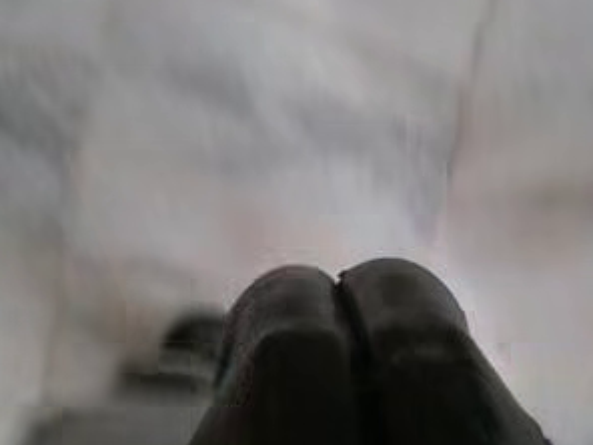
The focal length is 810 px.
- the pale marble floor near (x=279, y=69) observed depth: 610 millimetres
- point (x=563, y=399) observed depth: 641 millimetres
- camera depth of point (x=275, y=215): 617 millimetres
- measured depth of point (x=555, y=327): 637 millimetres
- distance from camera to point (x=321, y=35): 611 millimetres
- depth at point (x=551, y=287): 635 millimetres
